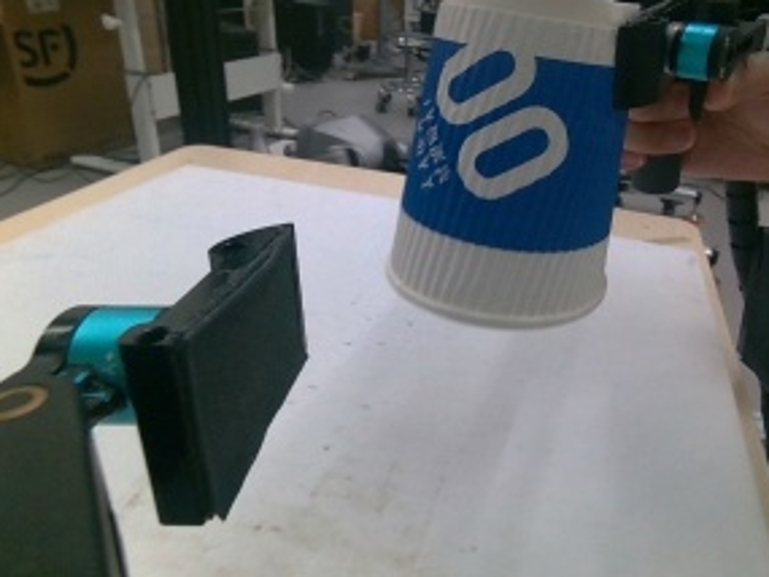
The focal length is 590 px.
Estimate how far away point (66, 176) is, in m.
2.076
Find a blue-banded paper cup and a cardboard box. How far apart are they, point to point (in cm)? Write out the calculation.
Blue-banded paper cup: pixel (500, 252), depth ≈ 16.5 cm
Cardboard box: pixel (39, 55), depth ≈ 201.2 cm
Difference across the image ≈ 164.5 cm
Depth difference = 201.2 - 16.5 = 184.7 cm
Total distance = √(difference across the image² + depth difference²) = √(164.5² + 184.7²) = 247.3 cm
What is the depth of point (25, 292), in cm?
36.7
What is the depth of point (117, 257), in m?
0.414
